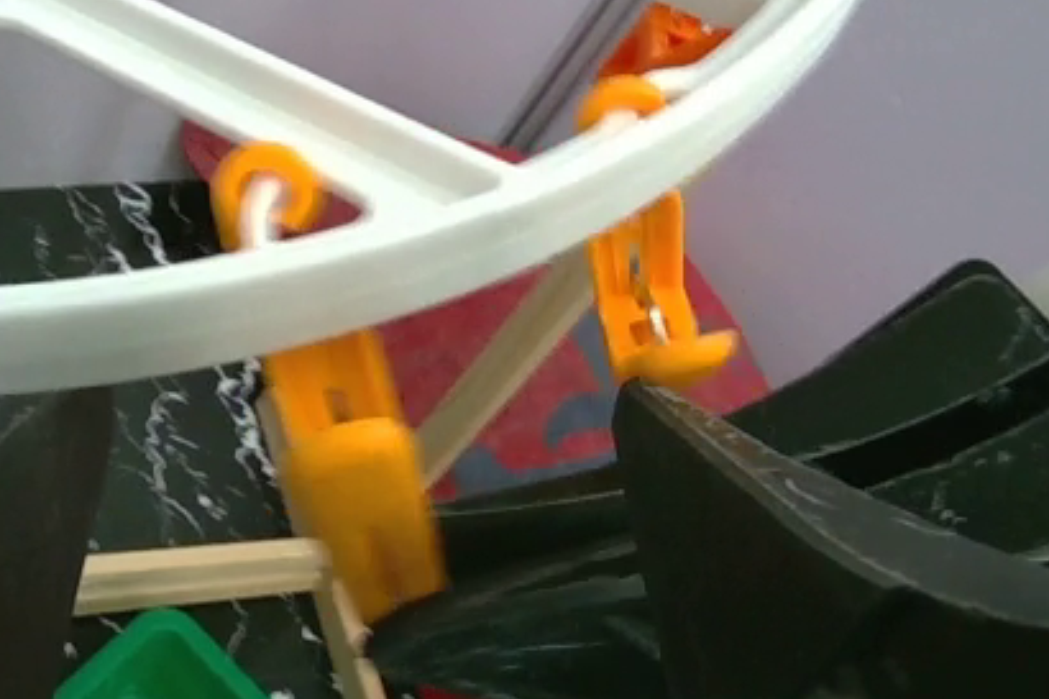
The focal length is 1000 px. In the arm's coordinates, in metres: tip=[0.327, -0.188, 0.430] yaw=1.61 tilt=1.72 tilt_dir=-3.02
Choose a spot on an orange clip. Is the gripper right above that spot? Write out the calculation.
Orange clip: pixel (638, 262)
Where the gripper would land: (364, 402)
Gap right in the picture ≈ 0.036 m
Gap up in the picture ≈ 0.025 m
Picture right, in the arm's axes = (cos(yaw), sin(yaw)) = (cos(1.61), sin(1.61)) = (-0.039, 0.999)
Picture up, in the arm's axes = (-sin(yaw), cos(yaw)) = (-0.999, -0.039)
Move = gap right * picture right + gap up * picture up = 0.036 * (-0.039, 0.999) + 0.025 * (-0.999, -0.039) = (-0.026, 0.035) m
Target = tip + move = (0.327, -0.188) + (-0.026, 0.035) = (0.301, -0.153) m
Length of the move = sqrt((-0.026)^2 + 0.035^2) = 0.044 m
Lined up (within 0.02 m)? 0.044 >= 0.02, so no
